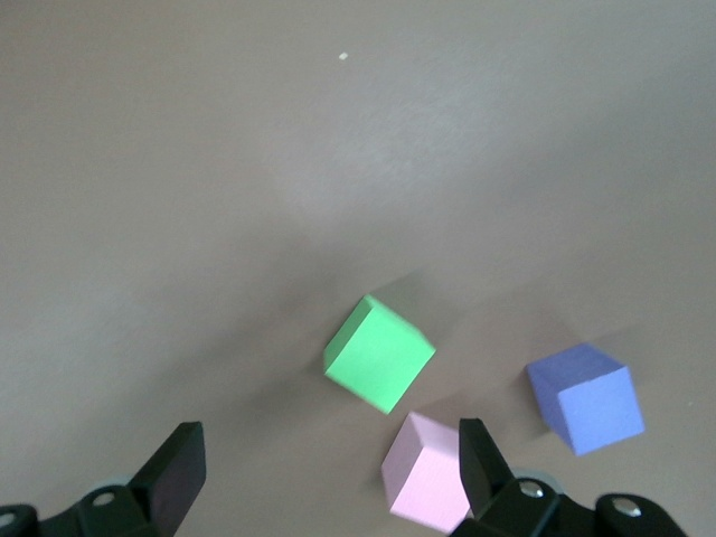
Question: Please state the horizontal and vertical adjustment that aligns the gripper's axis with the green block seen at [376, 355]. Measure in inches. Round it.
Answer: right 1 in; down 1 in

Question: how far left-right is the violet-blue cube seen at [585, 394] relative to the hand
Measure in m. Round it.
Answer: right 0.19 m

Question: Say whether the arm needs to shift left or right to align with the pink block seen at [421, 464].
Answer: right

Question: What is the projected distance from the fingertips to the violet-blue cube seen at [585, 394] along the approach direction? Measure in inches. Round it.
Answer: 7 in

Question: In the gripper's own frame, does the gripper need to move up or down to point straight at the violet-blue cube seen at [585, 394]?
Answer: down

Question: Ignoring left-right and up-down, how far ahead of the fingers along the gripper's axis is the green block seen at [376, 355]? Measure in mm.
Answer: 163 mm

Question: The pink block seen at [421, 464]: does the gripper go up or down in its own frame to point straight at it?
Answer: down

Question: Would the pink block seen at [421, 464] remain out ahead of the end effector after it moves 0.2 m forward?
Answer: no

